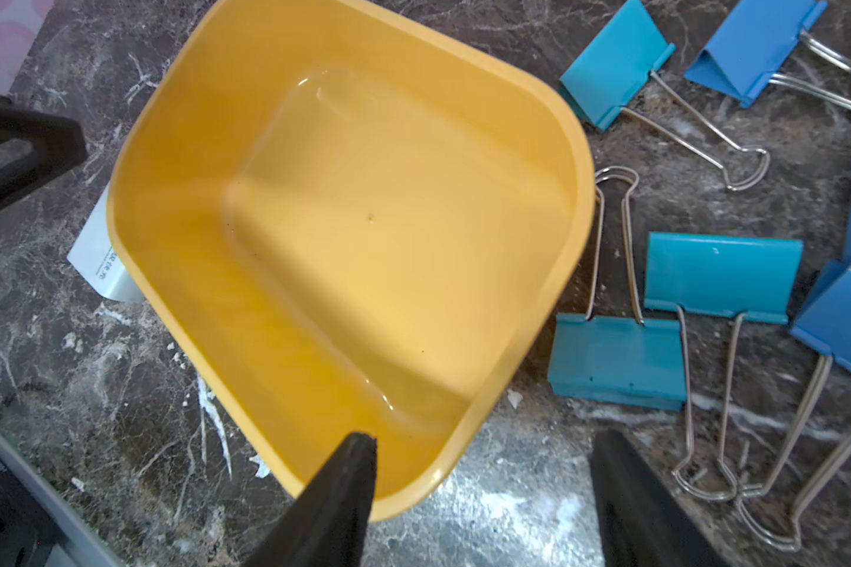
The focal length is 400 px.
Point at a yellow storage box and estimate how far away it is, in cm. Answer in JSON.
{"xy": [183, 181], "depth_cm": 24.3}
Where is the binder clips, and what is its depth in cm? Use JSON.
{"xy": [724, 273], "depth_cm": 15.5}
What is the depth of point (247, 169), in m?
0.27
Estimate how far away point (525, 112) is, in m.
0.16
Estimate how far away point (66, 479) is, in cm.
27.2
